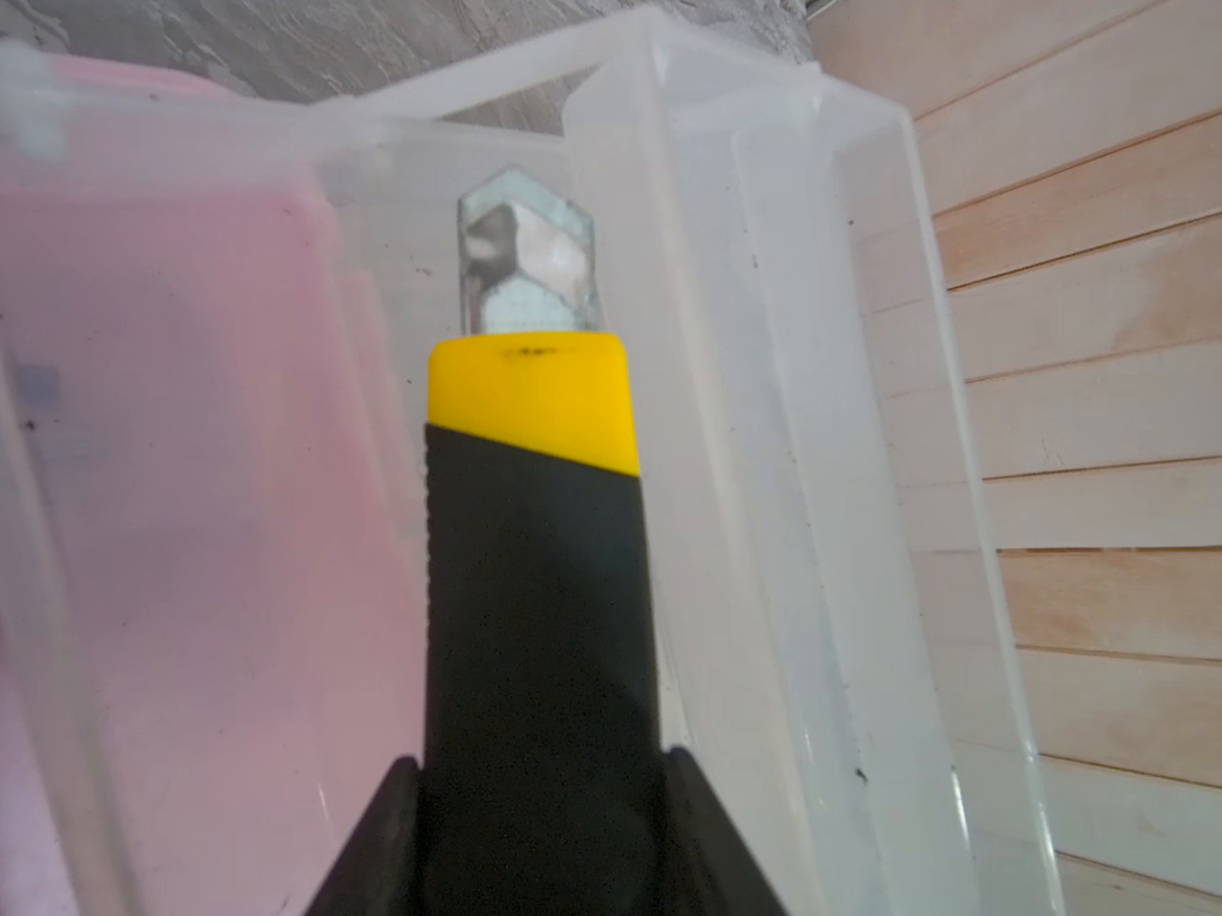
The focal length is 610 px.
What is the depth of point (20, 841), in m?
0.133
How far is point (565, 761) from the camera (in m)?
0.075
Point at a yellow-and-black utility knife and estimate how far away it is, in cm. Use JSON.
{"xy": [534, 632], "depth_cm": 7.9}
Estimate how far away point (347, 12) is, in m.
0.213
